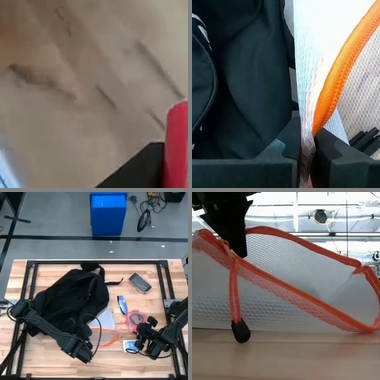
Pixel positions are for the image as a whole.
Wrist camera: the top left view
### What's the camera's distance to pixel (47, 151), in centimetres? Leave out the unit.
16.4

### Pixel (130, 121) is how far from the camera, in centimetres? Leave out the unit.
16.3

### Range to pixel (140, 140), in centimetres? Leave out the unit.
15.9

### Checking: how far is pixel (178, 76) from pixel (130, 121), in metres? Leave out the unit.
0.027

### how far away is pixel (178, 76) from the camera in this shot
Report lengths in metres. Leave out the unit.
0.165

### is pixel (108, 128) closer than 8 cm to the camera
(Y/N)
N

